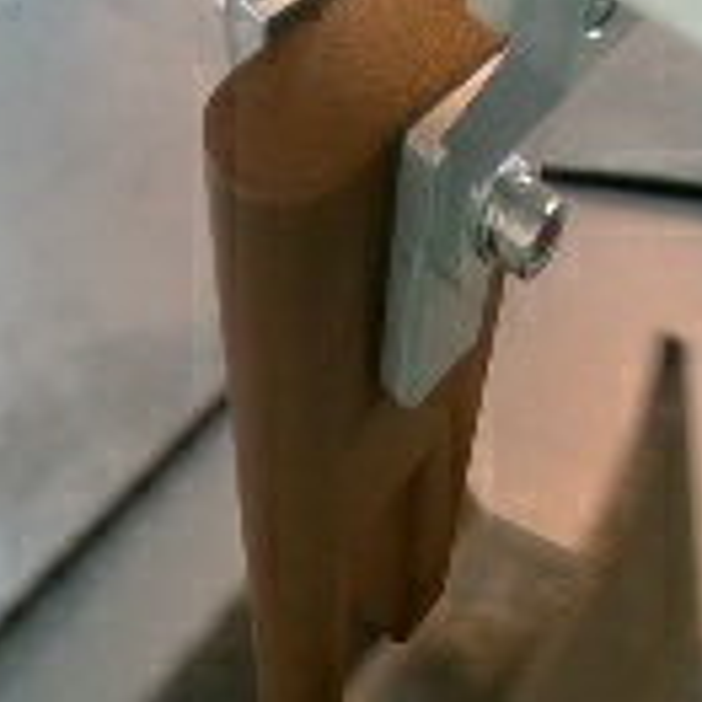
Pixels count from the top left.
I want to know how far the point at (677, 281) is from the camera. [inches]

13.8 in.

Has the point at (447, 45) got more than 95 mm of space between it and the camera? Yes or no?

Yes.

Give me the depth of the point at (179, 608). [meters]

0.311 m.

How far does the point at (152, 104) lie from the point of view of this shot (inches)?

16.9 in.

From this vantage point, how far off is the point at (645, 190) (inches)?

15.9 in.

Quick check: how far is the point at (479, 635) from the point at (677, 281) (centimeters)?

16.2 cm.

